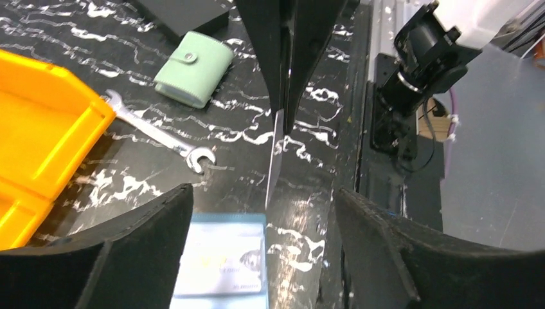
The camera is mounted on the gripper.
Operator: Printing this photo line by line beginning at the top, would the pale green pouch near 187,77 start printing later than the silver wrench near 189,151?
A: yes B: no
Robot: B
Operator: Which way should the pale green pouch near 187,77 be pushed to move it toward the nearest side edge of the photo, left or right?
A: left B: right
Robot: A
